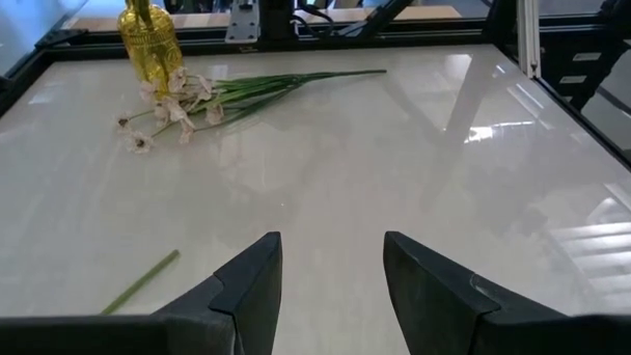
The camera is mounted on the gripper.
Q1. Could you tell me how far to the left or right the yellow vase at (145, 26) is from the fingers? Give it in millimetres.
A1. About 190 mm to the left.

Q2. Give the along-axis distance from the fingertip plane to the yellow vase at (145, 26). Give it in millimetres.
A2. Around 323 mm forward.

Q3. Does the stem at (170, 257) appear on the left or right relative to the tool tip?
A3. The stem at (170, 257)? left.

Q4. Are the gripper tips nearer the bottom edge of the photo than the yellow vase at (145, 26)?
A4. Yes.

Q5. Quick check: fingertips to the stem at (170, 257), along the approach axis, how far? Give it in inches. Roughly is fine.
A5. 6 in.

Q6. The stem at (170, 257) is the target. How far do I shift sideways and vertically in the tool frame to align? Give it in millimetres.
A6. Move the gripper 122 mm to the left and 95 mm down.

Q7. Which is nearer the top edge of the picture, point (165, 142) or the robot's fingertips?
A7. Point (165, 142) is closer to the top edge than the robot's fingertips.

